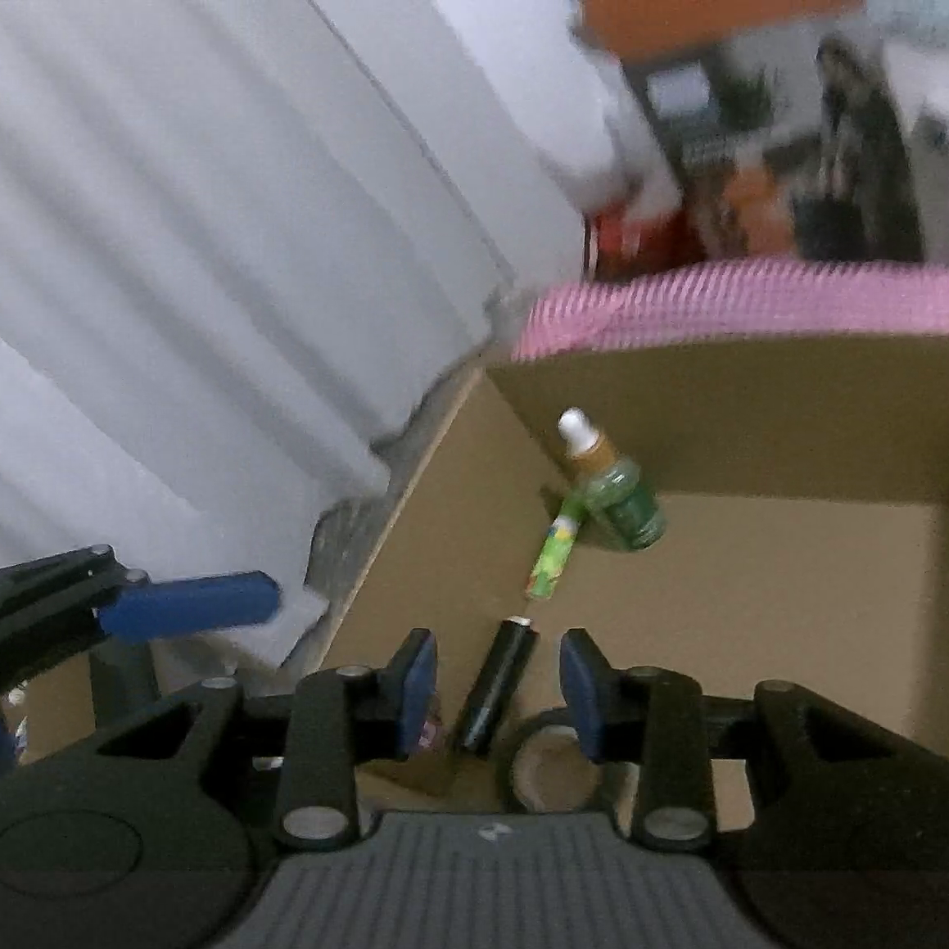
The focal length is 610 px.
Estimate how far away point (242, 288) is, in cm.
103.5
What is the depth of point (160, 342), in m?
0.96
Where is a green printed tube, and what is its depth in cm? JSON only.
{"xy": [551, 566], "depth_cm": 36.5}
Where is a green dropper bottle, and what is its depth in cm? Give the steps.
Pixel: (615, 500)
Edge pixels: (578, 493), (636, 462)
Size in the image = √((636 − 578)² + (493 − 462)²) = 66 px
Real size ≈ 3.6 cm
Depth = focal length × real size ÷ size in the image = 610 × 3.6 ÷ 66 = 33.3 cm
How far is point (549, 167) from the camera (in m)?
1.19
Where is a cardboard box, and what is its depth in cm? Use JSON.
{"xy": [815, 427], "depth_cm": 26.5}
